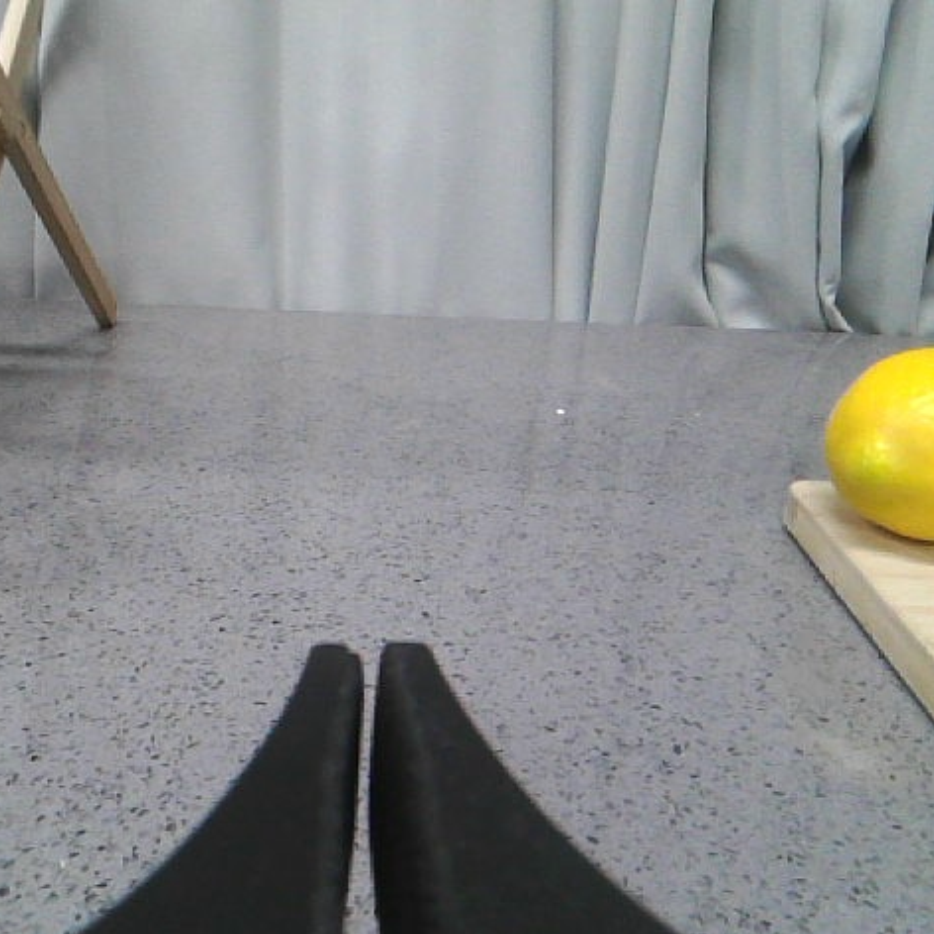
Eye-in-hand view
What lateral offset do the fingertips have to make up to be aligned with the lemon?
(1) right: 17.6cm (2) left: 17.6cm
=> (1)
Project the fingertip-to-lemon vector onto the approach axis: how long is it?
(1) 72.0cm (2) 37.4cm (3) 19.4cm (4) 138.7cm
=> (3)
